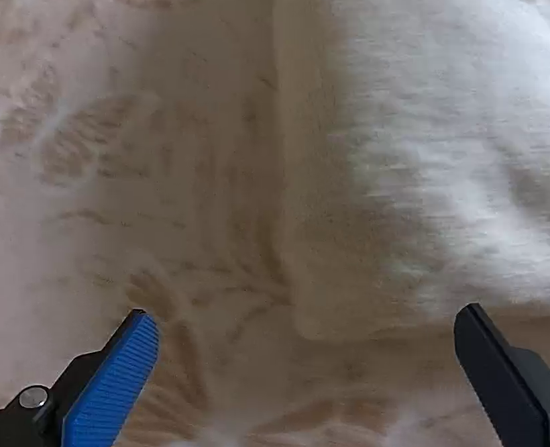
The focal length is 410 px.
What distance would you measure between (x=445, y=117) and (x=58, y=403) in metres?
0.150

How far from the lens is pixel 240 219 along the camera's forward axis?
0.194 m

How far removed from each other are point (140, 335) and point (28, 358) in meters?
0.106

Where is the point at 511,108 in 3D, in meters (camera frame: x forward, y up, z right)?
(0.140, 0.045, 0.093)

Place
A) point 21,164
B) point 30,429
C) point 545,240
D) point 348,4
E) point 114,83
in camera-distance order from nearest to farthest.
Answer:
point 30,429 < point 545,240 < point 348,4 < point 21,164 < point 114,83

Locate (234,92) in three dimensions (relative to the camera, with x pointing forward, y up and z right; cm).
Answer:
(22.4, 7.3, -2.3)

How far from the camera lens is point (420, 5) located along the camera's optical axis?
0.510ft

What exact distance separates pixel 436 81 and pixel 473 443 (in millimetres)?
164

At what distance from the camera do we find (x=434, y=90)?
5.65 inches

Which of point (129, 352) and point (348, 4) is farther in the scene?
point (348, 4)

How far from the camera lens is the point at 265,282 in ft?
0.597

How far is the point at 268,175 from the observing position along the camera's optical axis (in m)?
0.203

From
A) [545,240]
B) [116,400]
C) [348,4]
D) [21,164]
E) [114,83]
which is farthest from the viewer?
[114,83]

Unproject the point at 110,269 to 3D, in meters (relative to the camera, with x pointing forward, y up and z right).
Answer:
(0.184, -0.022, -0.078)

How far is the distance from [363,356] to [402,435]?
4.2cm

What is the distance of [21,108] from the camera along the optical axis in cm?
21.9

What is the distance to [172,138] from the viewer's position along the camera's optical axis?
0.212 meters

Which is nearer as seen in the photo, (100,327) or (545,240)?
(545,240)

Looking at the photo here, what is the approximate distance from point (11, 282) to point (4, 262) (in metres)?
0.012

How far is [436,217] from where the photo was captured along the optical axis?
13.1cm

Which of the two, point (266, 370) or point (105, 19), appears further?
point (105, 19)

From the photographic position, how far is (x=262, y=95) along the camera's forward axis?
22.2 centimetres

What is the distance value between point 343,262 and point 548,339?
0.127 meters
